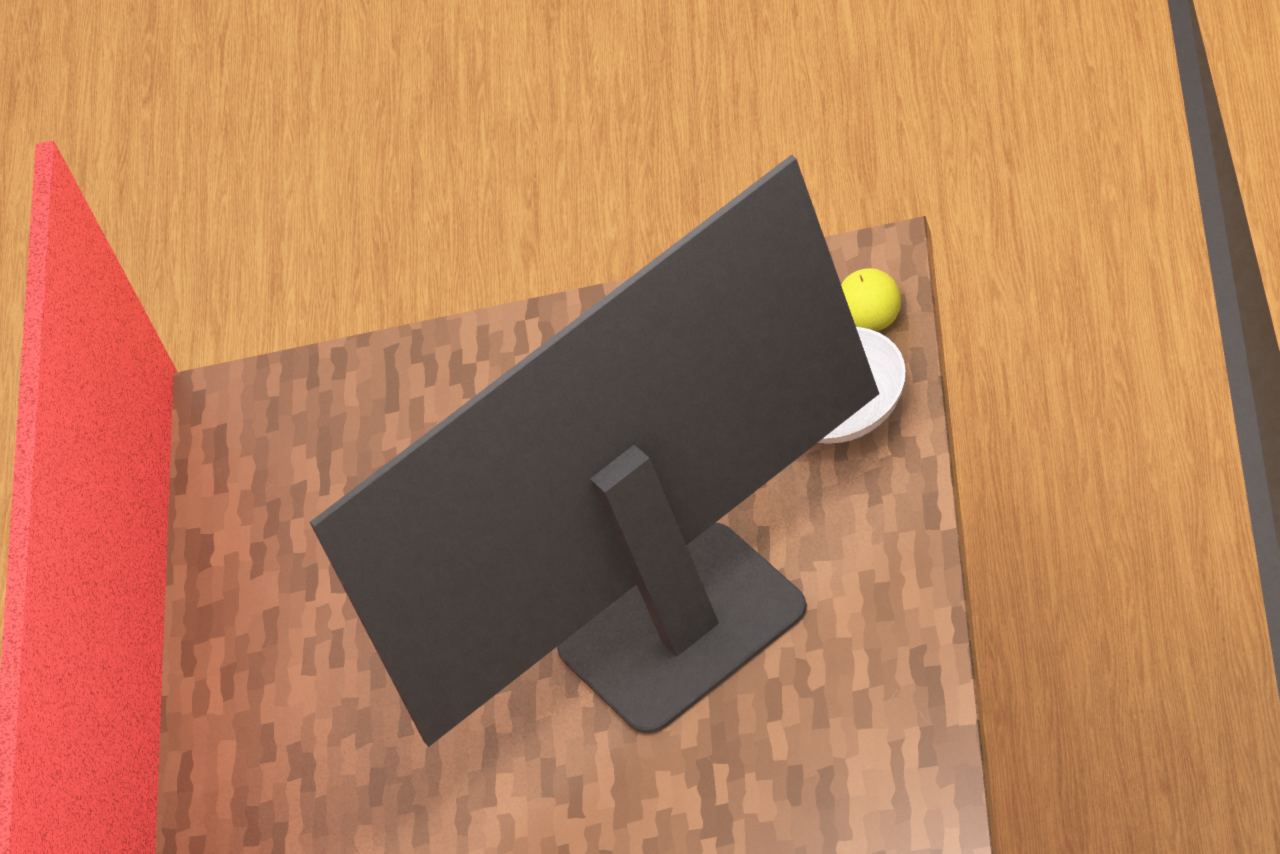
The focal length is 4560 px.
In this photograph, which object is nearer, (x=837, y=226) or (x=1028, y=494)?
(x=1028, y=494)

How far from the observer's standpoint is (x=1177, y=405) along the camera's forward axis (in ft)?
18.528

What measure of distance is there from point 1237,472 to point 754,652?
1211 mm

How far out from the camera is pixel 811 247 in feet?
14.368

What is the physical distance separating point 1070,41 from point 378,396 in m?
1.547

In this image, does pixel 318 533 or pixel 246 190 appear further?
pixel 246 190

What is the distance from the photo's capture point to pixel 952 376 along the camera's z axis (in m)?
5.773

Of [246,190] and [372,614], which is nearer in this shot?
[372,614]

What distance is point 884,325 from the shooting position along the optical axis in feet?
15.533

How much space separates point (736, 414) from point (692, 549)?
0.761 feet

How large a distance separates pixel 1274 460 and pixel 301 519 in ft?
3.498

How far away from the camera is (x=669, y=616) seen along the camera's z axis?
4505 millimetres

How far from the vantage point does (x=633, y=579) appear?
14.712 feet

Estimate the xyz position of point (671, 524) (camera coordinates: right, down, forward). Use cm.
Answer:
(3.1, 9.5, 443.1)

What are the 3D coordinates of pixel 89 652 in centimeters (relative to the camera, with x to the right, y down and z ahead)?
(-54.3, 22.2, 449.7)

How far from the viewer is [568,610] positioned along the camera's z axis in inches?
175.17

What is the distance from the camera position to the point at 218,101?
644.9cm
